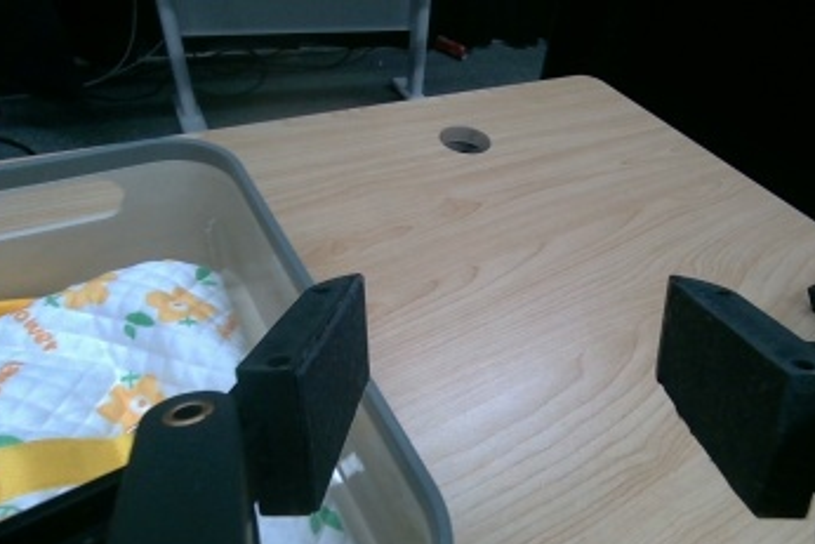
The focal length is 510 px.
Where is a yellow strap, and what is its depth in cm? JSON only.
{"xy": [45, 465], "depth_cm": 18.9}
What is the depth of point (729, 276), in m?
0.406
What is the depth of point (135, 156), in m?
0.260
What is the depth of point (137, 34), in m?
1.637
